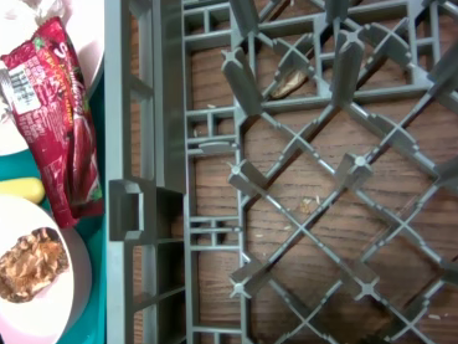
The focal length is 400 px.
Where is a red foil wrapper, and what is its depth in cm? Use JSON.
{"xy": [50, 107], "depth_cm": 26.9}
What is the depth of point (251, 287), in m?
0.192
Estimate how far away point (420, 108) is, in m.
0.232
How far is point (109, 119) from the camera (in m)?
0.194
